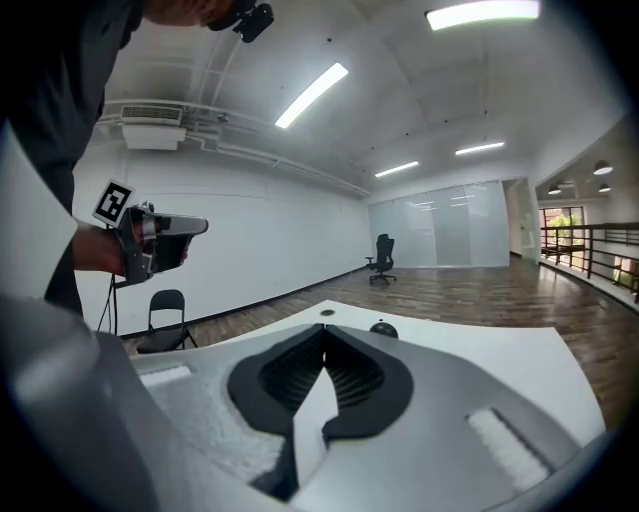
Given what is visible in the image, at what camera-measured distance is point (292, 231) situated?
3123 mm

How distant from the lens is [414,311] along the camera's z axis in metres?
1.74

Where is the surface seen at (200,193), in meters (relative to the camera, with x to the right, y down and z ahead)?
(-1.980, -0.934, 1.886)

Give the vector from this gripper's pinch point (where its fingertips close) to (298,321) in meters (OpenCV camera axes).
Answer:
(-0.098, 0.211, 0.436)

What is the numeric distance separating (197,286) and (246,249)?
1.00 m

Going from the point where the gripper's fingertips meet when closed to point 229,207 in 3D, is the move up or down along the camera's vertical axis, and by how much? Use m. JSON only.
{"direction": "up", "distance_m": 0.817}

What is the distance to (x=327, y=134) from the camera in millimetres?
2881

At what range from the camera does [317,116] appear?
232.8cm

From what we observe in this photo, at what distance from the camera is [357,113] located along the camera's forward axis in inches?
89.84

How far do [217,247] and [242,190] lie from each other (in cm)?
109.9

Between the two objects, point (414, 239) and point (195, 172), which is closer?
point (195, 172)

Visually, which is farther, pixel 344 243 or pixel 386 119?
pixel 344 243

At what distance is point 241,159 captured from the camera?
7.668 feet

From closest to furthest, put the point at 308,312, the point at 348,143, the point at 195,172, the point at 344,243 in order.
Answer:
the point at 308,312, the point at 195,172, the point at 348,143, the point at 344,243

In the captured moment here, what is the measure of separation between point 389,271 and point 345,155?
353.2cm

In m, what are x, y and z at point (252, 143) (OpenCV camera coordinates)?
(-1.353, -2.013, 2.260)

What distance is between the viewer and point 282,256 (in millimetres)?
2946

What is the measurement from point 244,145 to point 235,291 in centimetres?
258.0

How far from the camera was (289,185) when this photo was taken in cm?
308.6

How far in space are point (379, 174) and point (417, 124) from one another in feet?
5.04

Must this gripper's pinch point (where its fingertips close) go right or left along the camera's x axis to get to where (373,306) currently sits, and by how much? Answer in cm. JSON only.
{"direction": "right", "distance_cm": 72.8}

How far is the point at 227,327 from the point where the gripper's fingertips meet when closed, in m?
2.38

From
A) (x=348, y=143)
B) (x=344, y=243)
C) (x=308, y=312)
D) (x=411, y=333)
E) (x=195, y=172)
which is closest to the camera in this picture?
(x=411, y=333)

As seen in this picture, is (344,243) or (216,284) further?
(344,243)

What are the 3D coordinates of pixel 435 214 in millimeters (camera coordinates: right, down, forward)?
(3075, -1061, 3584)

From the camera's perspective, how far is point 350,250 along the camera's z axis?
4566mm

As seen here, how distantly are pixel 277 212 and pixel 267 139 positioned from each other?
4.857 ft
